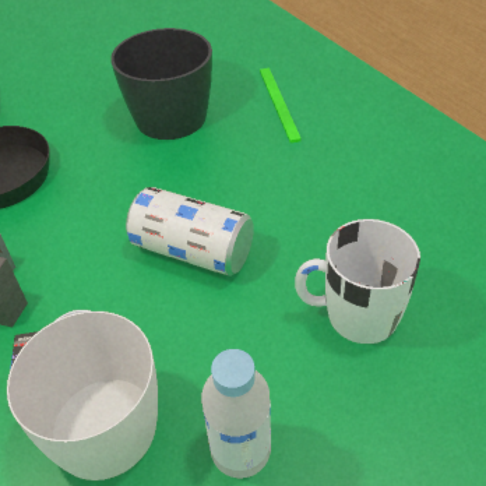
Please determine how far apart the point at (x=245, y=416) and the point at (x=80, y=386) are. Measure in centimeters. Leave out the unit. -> 19.1
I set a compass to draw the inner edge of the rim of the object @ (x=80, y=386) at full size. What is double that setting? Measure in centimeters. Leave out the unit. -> 10.7
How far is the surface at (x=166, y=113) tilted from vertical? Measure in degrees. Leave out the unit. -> 10
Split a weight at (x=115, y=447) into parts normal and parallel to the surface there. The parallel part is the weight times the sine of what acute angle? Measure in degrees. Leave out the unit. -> 86
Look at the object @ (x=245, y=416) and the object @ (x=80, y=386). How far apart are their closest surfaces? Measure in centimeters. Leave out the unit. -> 4.0
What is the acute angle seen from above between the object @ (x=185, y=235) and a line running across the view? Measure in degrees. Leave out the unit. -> 24
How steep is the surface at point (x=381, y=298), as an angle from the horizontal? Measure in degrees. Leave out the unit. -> 89
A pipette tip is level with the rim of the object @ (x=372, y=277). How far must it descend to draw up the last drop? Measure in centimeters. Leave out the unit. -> 8.4
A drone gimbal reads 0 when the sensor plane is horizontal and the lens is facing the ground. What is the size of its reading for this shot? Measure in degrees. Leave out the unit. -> 42
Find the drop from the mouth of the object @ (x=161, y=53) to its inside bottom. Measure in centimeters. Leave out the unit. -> 10.0
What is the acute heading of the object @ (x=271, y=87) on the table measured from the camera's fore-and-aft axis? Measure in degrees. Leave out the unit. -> 9
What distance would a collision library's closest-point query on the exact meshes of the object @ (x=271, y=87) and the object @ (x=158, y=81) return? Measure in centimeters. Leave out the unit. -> 9.3
